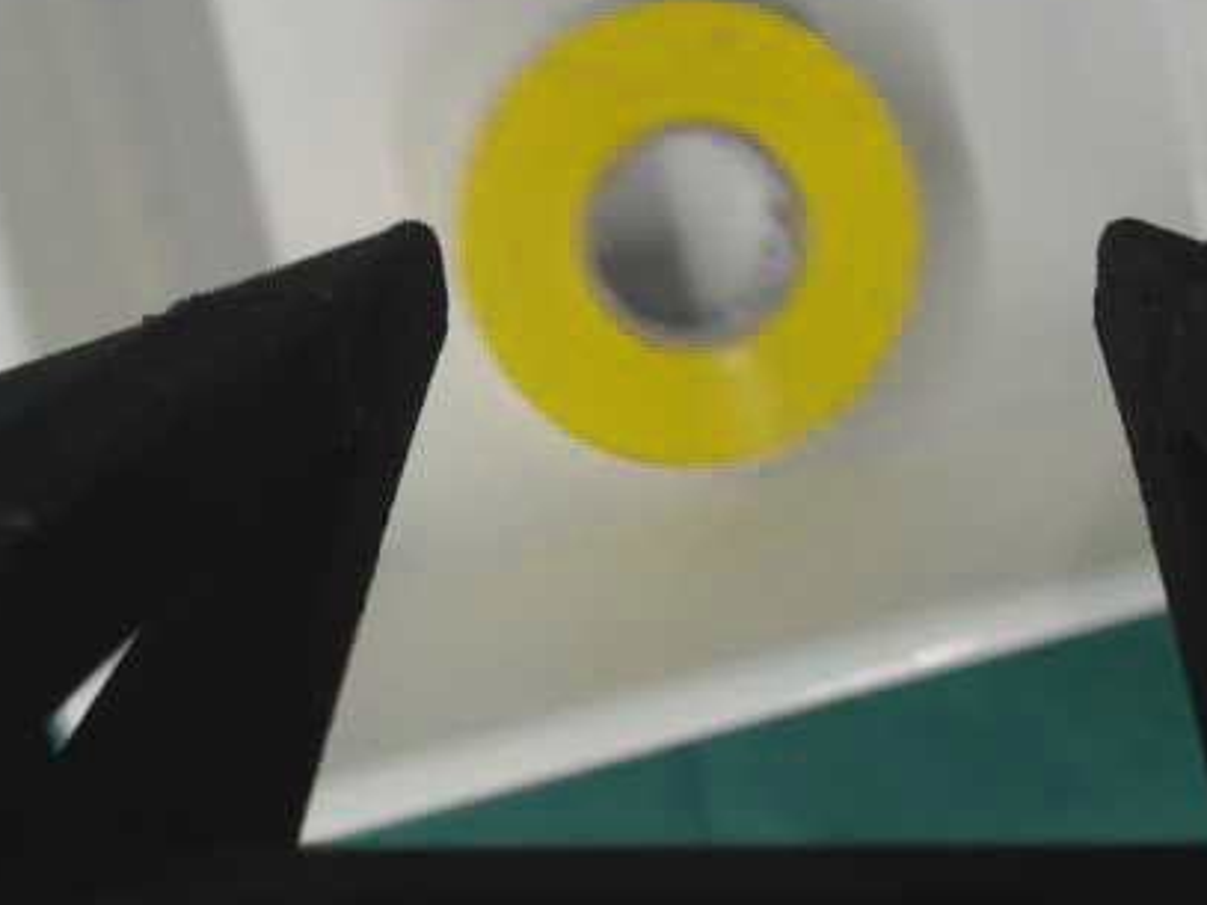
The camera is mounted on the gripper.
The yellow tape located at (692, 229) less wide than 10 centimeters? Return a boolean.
true
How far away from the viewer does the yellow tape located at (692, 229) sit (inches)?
12.5 inches
